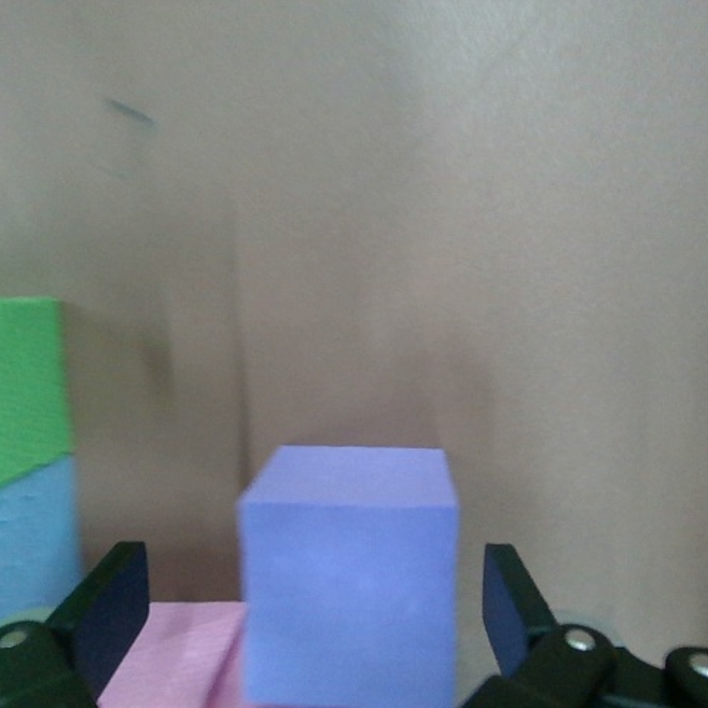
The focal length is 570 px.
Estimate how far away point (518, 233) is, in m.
0.20
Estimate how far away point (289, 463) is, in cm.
18.6
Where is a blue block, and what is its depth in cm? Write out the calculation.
Location: (348, 530)
Endpoints: (242, 577), (455, 577)
Size in pixels = 455 - 242 = 213 px
Real size ≈ 5.5 cm
Distance = focal length * real size / size in pixels = 570 * 5.5 / 213 = 14.7 cm
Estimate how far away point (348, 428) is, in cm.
20.8
